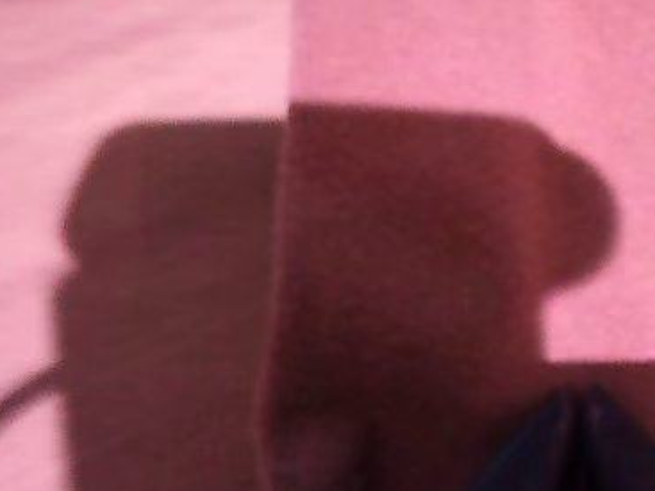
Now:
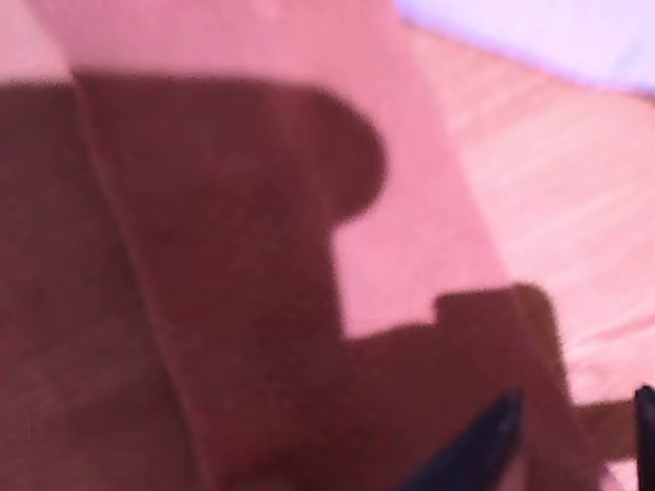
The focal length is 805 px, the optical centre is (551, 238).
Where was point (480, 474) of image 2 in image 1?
on the gripper
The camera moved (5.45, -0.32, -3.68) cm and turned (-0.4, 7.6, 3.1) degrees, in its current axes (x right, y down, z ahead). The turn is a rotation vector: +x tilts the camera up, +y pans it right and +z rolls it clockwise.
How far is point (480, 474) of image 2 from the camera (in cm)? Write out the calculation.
In image 1: it moves with the camera, so can't triangulate
Depth ≈ 10.1 cm
